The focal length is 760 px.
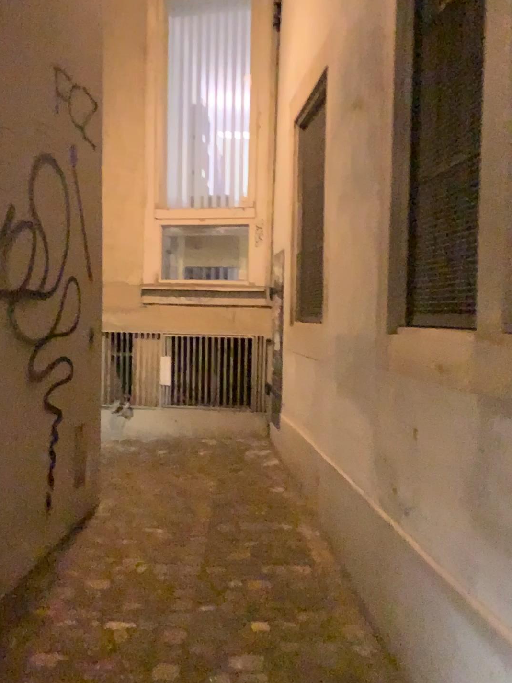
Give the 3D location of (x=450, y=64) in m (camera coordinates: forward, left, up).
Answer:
(2.23, -0.58, 0.82)

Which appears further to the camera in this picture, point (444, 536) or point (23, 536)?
point (23, 536)

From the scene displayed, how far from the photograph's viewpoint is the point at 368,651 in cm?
251

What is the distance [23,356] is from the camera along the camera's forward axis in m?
2.98

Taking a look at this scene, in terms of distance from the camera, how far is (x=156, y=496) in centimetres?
414

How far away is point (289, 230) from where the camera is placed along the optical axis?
16.1ft

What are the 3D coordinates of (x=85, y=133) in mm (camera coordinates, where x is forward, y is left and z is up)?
(3614, 809, 984)

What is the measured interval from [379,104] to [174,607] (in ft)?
6.63

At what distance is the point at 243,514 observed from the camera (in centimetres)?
387

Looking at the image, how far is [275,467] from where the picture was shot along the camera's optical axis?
15.5 ft

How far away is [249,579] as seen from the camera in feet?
10.1

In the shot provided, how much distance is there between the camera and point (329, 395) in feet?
11.8

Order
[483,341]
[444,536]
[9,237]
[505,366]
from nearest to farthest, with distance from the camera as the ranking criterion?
[505,366], [483,341], [444,536], [9,237]

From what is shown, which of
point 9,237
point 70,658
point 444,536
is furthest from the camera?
point 9,237

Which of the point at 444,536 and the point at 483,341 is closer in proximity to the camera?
the point at 483,341

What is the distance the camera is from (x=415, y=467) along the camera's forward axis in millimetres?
2293

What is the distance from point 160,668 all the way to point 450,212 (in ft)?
5.44

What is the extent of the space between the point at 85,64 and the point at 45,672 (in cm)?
264

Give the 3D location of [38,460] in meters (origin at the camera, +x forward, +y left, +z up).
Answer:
(3.14, 0.89, -0.49)

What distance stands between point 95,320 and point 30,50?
4.63ft

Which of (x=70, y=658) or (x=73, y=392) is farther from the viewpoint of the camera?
(x=73, y=392)

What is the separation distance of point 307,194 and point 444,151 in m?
2.63

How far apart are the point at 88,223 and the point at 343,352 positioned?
1.41 m
